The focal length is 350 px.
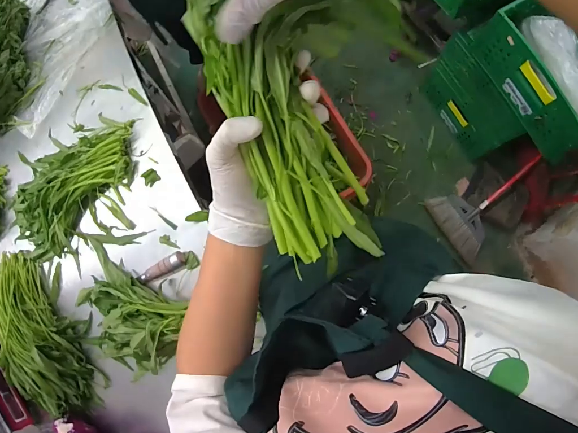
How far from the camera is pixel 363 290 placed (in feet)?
0.96

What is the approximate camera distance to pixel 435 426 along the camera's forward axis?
0.18m

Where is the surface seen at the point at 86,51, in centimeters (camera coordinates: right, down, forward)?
(-48.9, -37.6, 65.5)

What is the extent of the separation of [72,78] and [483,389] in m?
0.90

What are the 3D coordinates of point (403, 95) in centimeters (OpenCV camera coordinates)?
(49.3, -51.3, 137.5)

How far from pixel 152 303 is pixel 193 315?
0.29 metres

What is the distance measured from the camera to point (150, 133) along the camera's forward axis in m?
0.63

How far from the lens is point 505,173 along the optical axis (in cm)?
135.9

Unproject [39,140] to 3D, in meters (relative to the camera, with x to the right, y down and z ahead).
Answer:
(-0.601, -0.163, 0.659)

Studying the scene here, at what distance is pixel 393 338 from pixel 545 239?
3.913 feet

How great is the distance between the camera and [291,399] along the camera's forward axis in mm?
256

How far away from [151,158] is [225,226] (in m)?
0.40

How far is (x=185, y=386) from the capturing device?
32.7cm

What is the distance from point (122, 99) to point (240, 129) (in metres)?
0.55

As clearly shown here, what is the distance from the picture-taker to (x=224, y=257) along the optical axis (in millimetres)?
311

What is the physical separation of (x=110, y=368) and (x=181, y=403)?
43.5cm

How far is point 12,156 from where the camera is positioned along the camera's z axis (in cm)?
67.9

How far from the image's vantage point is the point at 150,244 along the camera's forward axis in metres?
0.62
